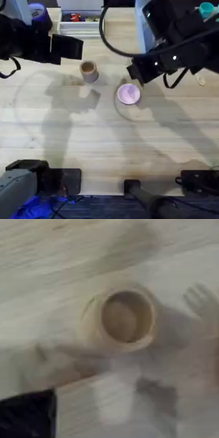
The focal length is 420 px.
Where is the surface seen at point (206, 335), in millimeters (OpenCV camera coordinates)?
(95, 7, 435)

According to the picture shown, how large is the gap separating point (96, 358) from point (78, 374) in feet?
0.075

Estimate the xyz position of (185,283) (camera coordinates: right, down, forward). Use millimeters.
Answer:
(74, -43, 438)

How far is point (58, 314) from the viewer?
15.84 inches

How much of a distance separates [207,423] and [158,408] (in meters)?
0.053

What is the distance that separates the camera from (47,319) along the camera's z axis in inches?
15.70

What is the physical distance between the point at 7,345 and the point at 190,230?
0.215 metres

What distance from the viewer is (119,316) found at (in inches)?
15.89

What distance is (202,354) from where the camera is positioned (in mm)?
431

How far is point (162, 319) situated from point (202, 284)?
0.055 meters

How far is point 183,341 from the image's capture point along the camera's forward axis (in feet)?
1.405

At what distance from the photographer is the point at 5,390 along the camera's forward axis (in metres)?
0.379

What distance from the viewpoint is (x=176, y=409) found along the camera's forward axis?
0.416 meters

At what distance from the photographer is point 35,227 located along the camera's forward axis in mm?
410

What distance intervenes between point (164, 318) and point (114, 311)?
5.5 centimetres

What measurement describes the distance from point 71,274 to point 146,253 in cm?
7.8

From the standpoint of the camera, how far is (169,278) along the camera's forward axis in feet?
1.424

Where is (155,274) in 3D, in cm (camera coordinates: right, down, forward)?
(4.4, -5.2, 43.2)
